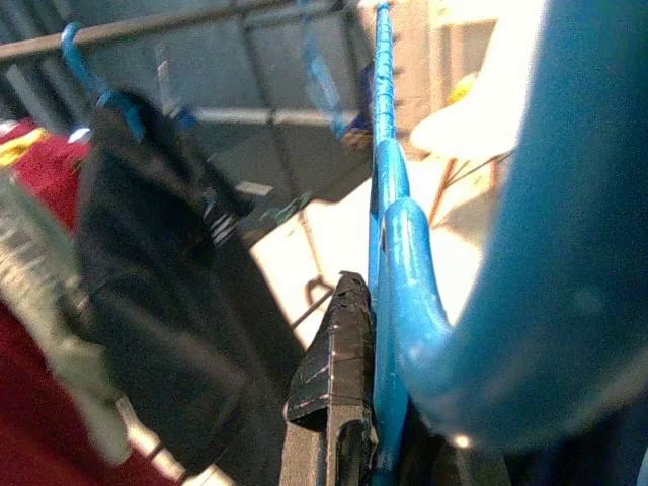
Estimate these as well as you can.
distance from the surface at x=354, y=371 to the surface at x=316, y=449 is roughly 1.3 cm
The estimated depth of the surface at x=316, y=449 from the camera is 6.3 cm.
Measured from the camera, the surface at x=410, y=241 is 6.4 cm away.
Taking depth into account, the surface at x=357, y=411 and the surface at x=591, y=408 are 3.3 cm apart.
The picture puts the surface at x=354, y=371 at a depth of 6.8 cm.
